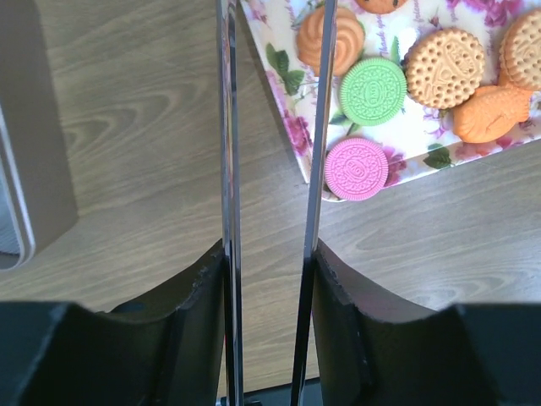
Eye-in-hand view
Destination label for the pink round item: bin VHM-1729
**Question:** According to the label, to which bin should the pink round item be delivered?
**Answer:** The pink round item should be delivered to bin VHM-1729.

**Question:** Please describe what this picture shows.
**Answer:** The picture shows a two-fingered gripper above a wood-grain surface, with several cookie-like items on a floral-patterned surface at the upper right and part of a grey container at the left.

**Question:** Depth estimate for the green cookie @ (373, 90), please. Answer in inches.
**Answer:** 8.6 inches

**Question:** How far does point (285, 267) lie from the point of view of this shot, in inches?
**Answer:** 11.3 inches

**Question:** How far do you reckon the green cookie @ (373, 90) is from the pink cookie @ (356, 167), in inches?
**Answer:** 2.1 inches

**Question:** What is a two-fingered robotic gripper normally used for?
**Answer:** Grasping and moving objects

**Question:** What's the depth of the pink cookie @ (356, 167) in this frame, in inches?
**Answer:** 9.2 inches

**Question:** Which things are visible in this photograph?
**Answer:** Gripper fingers, cookie-like items, a floral-patterned surface, a grey container

